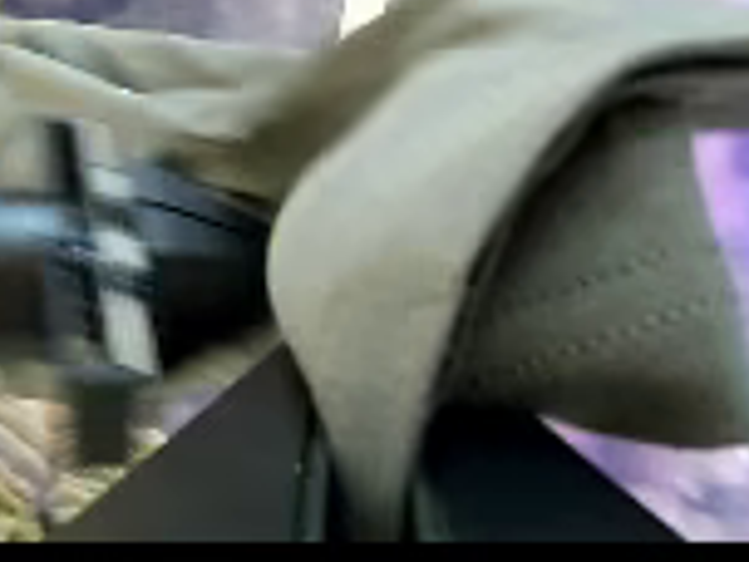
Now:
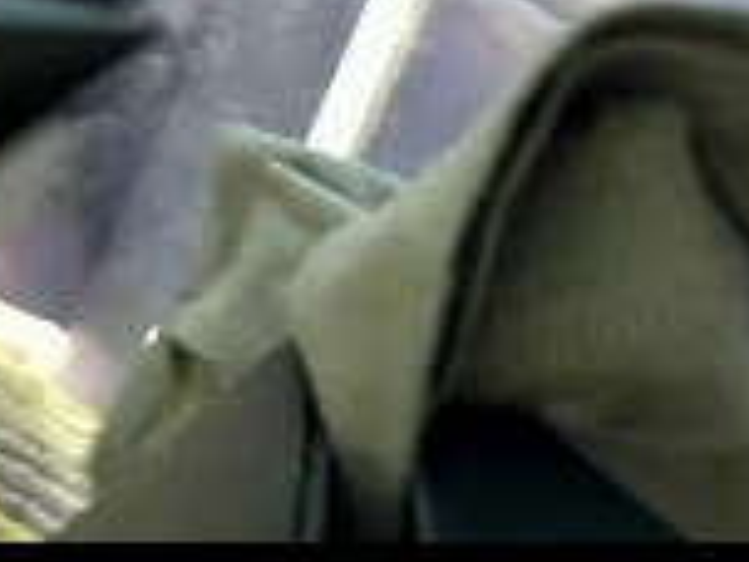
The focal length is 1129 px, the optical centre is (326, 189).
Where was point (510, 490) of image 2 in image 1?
on the gripper
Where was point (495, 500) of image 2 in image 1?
on the gripper
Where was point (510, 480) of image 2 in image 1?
on the gripper
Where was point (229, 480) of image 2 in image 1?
on the gripper
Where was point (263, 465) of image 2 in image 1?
on the gripper
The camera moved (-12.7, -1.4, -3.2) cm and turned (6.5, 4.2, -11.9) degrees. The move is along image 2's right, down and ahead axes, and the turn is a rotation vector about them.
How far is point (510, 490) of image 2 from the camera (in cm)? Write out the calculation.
In image 1: it moves with the camera, so can't triangulate
Estimated depth ~ 11.1 cm
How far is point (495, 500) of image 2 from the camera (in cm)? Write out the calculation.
In image 1: it moves with the camera, so can't triangulate
Estimated depth ~ 11.0 cm
